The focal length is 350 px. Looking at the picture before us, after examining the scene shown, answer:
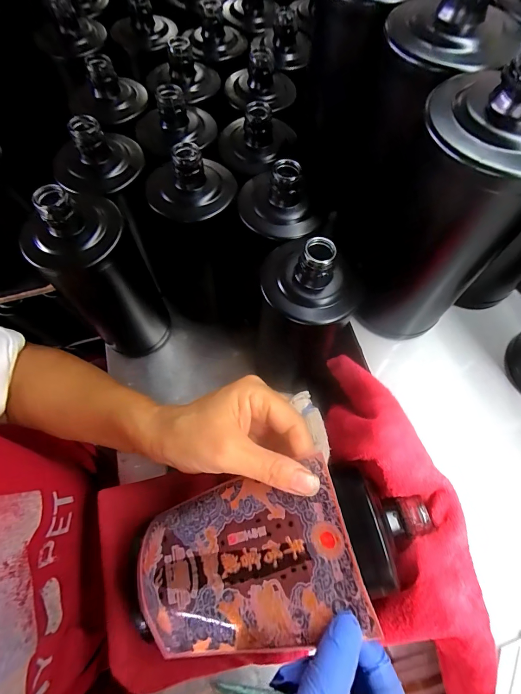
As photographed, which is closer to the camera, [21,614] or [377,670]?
[377,670]

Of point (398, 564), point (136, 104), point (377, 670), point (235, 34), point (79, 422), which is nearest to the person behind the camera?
point (377, 670)

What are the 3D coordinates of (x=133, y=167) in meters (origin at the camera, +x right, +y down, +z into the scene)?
(-0.114, -0.162, 0.313)

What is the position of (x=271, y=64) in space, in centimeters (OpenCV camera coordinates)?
(1.1, -27.7, 34.1)

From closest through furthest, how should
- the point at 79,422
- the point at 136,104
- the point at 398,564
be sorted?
the point at 398,564 < the point at 79,422 < the point at 136,104

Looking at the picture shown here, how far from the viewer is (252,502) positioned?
0.224 metres

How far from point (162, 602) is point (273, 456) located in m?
0.114

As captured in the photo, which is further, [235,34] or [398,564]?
[235,34]

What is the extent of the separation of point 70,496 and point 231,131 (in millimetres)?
376

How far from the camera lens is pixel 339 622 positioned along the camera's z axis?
0.186 metres

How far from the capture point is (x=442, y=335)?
336mm

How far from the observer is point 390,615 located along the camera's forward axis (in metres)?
0.223

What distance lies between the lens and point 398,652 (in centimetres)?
30.6

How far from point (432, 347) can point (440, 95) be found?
0.224m

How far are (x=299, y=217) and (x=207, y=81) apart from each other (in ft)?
0.688

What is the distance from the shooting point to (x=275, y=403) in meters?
0.226

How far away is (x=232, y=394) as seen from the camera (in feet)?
0.752

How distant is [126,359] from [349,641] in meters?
0.339

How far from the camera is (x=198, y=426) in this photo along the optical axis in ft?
0.722

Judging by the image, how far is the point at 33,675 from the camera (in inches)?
10.20

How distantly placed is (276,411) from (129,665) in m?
0.229

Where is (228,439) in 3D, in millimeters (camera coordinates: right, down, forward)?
(-19, 57, 213)

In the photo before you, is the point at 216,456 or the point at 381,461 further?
the point at 381,461
